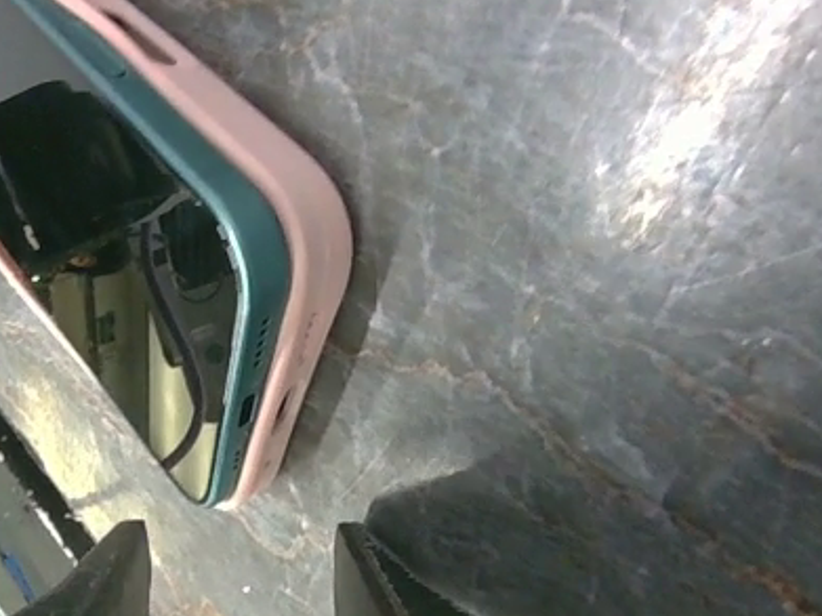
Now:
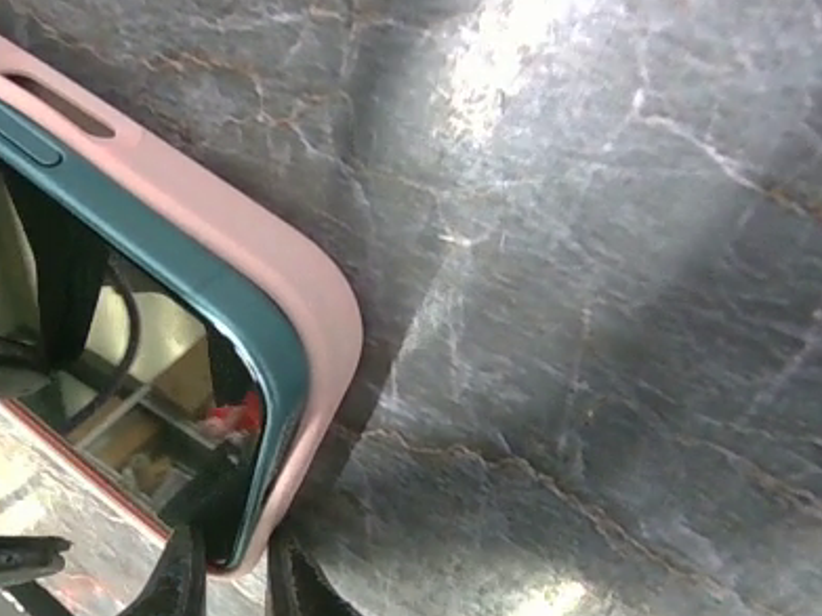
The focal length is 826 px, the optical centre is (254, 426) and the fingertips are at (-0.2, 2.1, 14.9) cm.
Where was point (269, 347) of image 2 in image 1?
[253, 241]
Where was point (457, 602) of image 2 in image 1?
[427, 535]
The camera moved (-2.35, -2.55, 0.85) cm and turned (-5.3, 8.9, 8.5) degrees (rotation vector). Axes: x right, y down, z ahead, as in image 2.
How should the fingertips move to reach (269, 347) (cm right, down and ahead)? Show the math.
In image 1: (253, 241)
Lens distortion: small
Without the rotation = (253, 241) rotated by (5.3, -8.9, -8.5) degrees = (88, 168)
Parallax in x = 88 - 269 = -181 px
Pixels from centre = 88 - 254 = -166 px
Depth = (focal length × move right - pixels from centre × move ahead) / parallax = (826 × (-2.35) - (-166) × 0.85) / (-181) = (-1941.1 - (-141.1)) / (-181) = -1800 / (-181) = 9.9 cm
Right of the camera = (x - centre x) × depth / focal length = (269 - 254) × 9.9 / 826 = 0.2 cm
Down from the camera = (y - centre y) × depth / focal length = (347 - 426) × 9.9 / 826 = -0.9 cm
From the fingertips = (right, down, depth) - fingertips = (0.2, -0.9, 9.9) - (-0.2, 2.1, 14.9) = (0.4, -3.0, -5.0) cm
Between the fingers? no
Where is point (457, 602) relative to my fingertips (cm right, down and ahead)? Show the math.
In image 1: (427, 535)
Lens distortion: small
Without the rotation = (427, 535) rotated by (5.3, -8.9, -8.5) degrees = (304, 440)
Parallax in y = 440 - 602 = -162 px
Pixels from centre = 440 - 426 = 14 px
Depth = (focal length × move down - pixels from centre × move ahead) / parallax = (826 × (-2.55) - 14 × 0.85) / (-162) = (-2106.3 - 11.9) / (-162) = -2118.2 / (-162) = 13.1 cm
Right of the camera = (x - centre x) × depth / focal length = (457 - 254) × 13.1 / 826 = 3.2 cm
Down from the camera = (y - centre y) × depth / focal length = (602 - 426) × 13.1 / 826 = 2.8 cm
From the fingertips = (right, down, depth) - fingertips = (3.2, 2.8, 13.1) - (-0.2, 2.1, 14.9) = (3.4, 0.7, -1.8) cm
Between the fingers? maybe
